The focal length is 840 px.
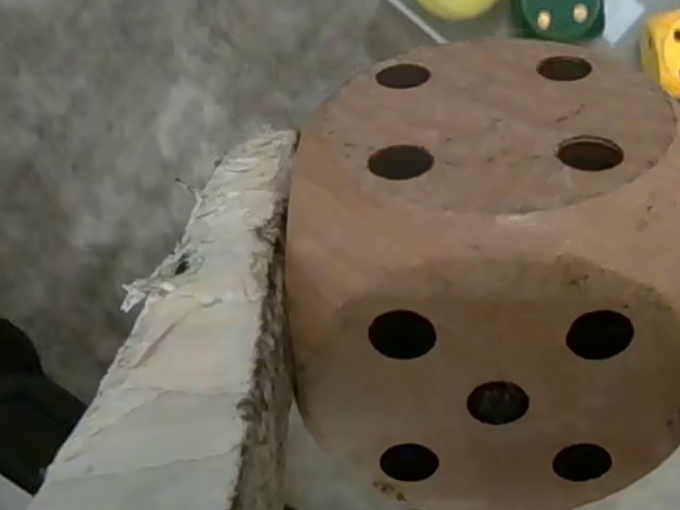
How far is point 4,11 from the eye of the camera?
575 mm

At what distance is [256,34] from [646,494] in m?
0.404

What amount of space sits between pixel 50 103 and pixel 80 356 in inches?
6.87

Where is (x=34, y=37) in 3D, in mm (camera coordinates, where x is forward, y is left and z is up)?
(575, 204, 147)

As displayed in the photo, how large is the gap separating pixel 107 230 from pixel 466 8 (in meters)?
0.284

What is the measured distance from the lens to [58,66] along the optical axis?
575mm

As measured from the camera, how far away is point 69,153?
58.3 centimetres

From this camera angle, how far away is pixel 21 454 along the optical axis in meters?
0.362

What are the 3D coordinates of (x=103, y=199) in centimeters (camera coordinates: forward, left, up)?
(58.5, 15.9, 3.8)

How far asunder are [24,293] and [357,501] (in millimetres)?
272

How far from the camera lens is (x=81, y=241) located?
0.592 m

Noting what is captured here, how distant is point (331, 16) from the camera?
1.780ft

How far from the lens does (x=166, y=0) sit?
55.7 centimetres

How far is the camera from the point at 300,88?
1.813 ft

